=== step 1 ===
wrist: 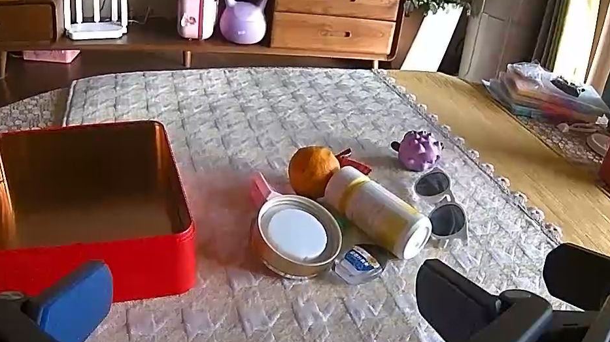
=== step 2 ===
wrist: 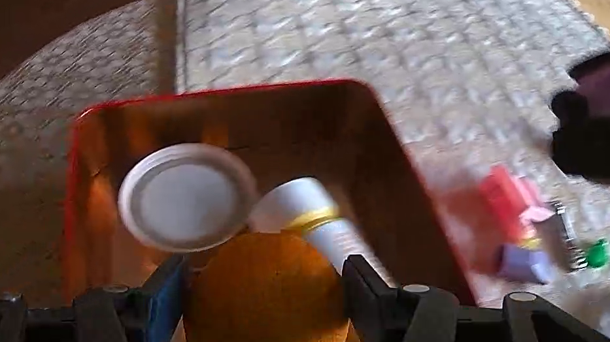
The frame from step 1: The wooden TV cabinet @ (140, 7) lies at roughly 2.045m from the camera.
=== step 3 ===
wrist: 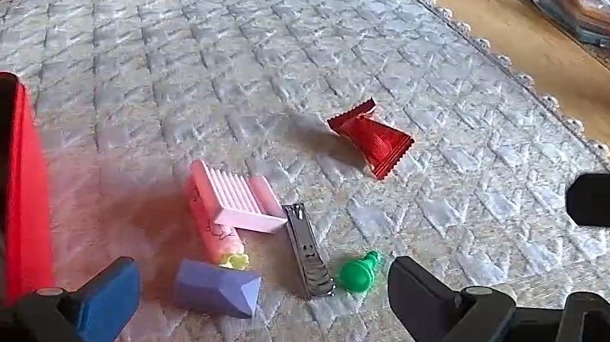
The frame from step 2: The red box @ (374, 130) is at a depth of 0.296m.
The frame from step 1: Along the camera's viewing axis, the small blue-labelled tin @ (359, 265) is 0.407m out.
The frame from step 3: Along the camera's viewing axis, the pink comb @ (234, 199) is 0.244m out.
